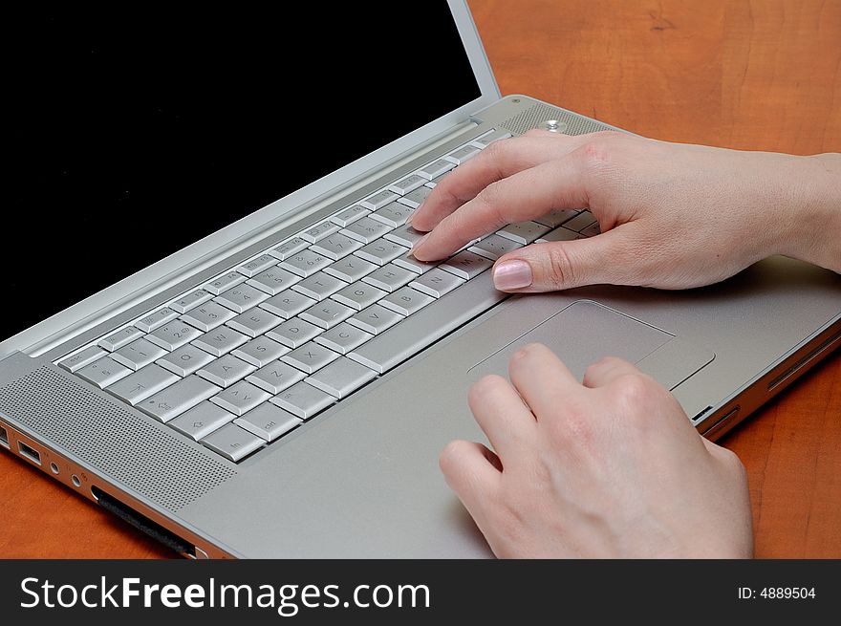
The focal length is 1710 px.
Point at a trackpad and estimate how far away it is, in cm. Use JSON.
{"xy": [603, 340], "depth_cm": 77.0}
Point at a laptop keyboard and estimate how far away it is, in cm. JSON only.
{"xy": [306, 317], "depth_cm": 78.1}
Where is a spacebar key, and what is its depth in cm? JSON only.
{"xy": [428, 325], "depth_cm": 78.0}
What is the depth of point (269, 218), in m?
0.851
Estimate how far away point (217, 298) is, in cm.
79.5
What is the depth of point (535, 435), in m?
0.662
